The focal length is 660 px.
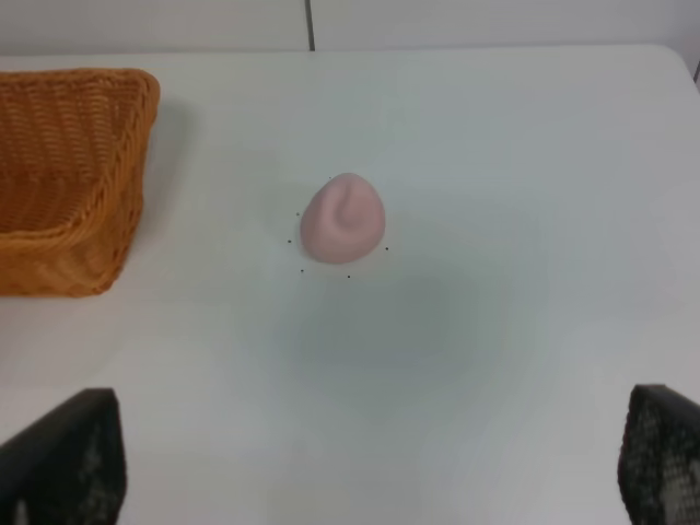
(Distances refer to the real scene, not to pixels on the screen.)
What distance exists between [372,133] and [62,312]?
0.974ft

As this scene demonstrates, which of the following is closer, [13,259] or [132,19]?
[13,259]

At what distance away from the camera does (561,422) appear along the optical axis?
0.408 m

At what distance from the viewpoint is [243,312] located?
46.8 centimetres

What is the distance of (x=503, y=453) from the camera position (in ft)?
1.300

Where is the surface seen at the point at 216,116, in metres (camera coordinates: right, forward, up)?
(-0.127, 0.623, 0.137)

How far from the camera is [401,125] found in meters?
0.608

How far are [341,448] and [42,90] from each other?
0.368 meters

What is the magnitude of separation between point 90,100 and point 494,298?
1.152ft

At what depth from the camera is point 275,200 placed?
0.543 m

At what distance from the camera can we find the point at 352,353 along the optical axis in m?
0.444

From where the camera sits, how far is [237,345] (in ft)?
1.478

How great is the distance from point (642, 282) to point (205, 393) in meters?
0.313

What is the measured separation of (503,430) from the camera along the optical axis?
40.6 centimetres

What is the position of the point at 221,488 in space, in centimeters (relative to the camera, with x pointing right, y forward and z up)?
(-7.5, 38.7, -13.0)

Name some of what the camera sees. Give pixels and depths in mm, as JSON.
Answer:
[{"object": "peach", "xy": [341, 219], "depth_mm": 480}, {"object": "table", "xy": [514, 153], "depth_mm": 578}, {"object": "basket", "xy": [66, 186], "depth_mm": 563}]

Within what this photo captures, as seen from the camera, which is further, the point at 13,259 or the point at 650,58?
the point at 650,58

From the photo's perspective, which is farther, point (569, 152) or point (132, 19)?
point (132, 19)
